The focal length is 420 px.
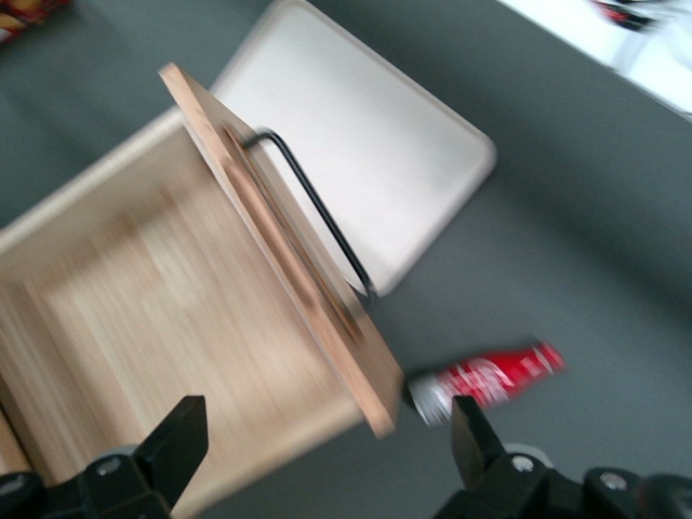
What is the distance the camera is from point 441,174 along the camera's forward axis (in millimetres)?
569

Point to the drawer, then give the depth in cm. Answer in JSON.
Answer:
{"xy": [163, 323], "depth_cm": 38.7}

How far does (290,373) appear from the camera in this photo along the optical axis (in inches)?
14.37

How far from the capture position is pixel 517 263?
21.95 inches

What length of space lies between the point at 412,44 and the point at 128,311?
0.489 meters

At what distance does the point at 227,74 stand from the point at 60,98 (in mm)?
291

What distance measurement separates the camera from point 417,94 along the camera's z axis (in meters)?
0.571

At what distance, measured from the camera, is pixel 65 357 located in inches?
15.37

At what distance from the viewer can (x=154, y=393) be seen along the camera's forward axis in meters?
0.390

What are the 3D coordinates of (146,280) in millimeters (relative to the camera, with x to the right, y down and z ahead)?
(-192, 19, 390)

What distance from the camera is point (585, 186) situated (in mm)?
540

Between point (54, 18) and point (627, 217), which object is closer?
point (627, 217)

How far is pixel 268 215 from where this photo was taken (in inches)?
11.03

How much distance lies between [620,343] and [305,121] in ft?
1.711

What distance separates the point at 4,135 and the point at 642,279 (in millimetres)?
989

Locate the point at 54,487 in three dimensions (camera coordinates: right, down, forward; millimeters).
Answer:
(-71, 54, 99)

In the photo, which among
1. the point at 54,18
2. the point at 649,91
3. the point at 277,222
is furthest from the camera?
the point at 54,18

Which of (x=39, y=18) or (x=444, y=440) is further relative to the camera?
(x=39, y=18)
